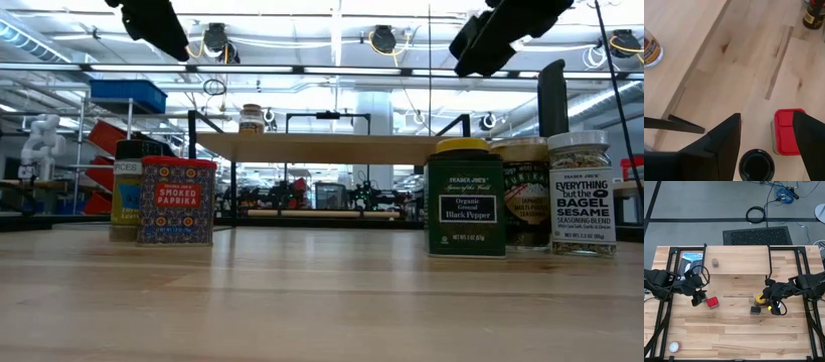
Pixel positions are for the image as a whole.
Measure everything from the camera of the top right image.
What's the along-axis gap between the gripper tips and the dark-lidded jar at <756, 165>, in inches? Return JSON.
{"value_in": 2.2}
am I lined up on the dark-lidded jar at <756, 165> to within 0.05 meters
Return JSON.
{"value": false}
